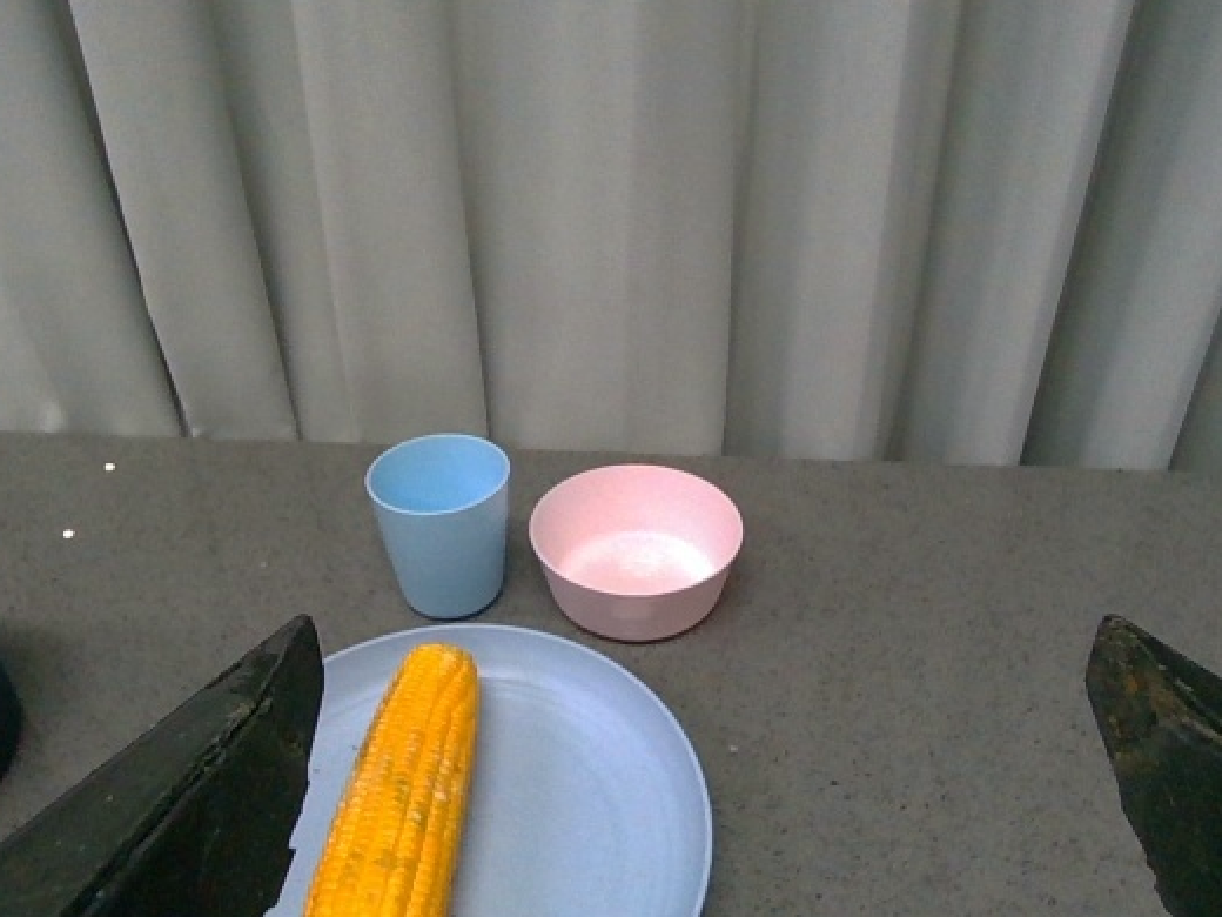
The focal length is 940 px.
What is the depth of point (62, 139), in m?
0.581
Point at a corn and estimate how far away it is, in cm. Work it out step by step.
Pixel: (398, 807)
Edge pixels: (339, 805), (461, 829)
Span in pixels = sqrt((461 - 339)**2 + (829 - 805)**2) = 124 px
True span ~ 4.9 cm
Distance = focal length * true span / span in pixels = 940 * 4.9 / 124 = 37.1 cm
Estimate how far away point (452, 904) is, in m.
0.373
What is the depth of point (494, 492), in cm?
49.2
